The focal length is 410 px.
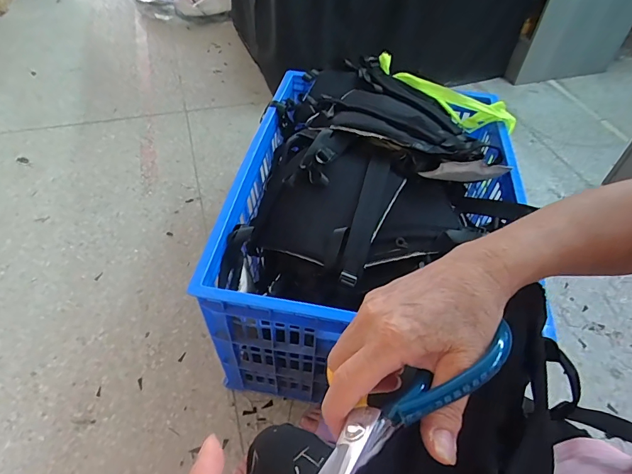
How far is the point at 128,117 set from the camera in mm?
1927

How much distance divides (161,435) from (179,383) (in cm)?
12.9

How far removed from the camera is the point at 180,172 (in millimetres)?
1650

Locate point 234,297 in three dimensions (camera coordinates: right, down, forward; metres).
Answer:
(-0.144, 0.106, 0.727)

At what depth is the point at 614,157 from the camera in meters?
1.733

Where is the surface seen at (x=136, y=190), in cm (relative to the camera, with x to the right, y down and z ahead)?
(-68.6, -17.6, 157.5)

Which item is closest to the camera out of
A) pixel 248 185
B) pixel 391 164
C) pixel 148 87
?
pixel 391 164

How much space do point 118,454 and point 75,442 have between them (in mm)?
110

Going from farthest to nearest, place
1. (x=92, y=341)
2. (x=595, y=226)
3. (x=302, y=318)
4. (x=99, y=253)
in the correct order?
(x=99, y=253) > (x=92, y=341) > (x=302, y=318) > (x=595, y=226)

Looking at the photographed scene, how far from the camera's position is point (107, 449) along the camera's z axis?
3.122 ft

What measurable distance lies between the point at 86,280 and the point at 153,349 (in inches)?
13.64

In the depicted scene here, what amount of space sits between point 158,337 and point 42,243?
0.577 metres

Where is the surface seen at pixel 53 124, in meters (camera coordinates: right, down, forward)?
(-1.170, -0.501, 1.843)

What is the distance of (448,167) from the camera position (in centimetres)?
86.5

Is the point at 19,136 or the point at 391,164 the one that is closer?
the point at 391,164

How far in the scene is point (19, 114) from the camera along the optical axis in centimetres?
189.9

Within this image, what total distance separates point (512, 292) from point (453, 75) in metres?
2.365

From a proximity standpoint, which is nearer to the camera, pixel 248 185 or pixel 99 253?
pixel 248 185

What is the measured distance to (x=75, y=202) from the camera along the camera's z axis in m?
1.520

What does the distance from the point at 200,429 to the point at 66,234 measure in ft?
2.798

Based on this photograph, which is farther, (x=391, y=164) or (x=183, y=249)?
(x=183, y=249)

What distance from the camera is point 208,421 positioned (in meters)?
0.998

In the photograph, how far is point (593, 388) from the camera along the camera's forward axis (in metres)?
1.100
